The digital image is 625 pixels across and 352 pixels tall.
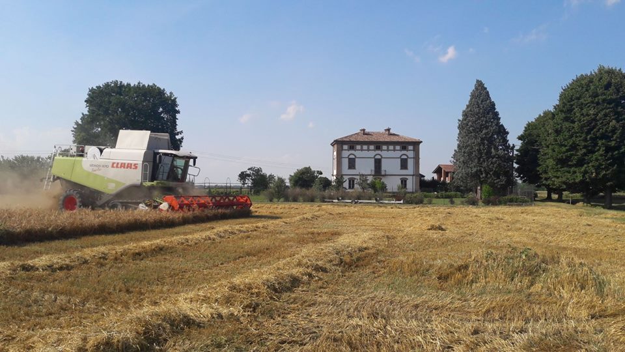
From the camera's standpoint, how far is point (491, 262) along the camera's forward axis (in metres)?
8.95

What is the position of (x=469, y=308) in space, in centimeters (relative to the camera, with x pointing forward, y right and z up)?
(635, 216, -181)

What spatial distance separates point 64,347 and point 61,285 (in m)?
3.25

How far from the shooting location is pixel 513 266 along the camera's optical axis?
8.66m

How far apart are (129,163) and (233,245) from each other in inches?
462

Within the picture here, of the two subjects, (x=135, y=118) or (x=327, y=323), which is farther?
(x=135, y=118)

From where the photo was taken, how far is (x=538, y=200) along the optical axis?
5684 centimetres

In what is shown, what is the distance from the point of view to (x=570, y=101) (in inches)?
1815

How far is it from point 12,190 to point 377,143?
51.2 m

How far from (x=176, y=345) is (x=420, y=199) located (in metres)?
42.2

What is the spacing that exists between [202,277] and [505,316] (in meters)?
4.91

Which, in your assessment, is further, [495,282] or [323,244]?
[323,244]

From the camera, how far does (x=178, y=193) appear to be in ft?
75.5

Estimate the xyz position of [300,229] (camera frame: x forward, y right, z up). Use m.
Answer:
(17.28, -0.45, -2.01)

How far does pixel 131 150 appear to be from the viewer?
22266mm

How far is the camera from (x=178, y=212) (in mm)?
19016

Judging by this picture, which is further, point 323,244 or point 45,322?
point 323,244

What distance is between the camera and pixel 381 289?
24.5 ft

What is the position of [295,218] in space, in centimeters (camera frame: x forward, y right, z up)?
(2283, -82, -208)

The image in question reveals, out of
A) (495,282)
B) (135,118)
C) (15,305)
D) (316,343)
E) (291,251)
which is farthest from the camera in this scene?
(135,118)

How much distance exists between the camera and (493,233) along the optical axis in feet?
58.2

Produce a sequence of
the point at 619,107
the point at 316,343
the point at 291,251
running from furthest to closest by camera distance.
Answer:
the point at 619,107, the point at 291,251, the point at 316,343

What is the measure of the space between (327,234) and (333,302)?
9.20 meters
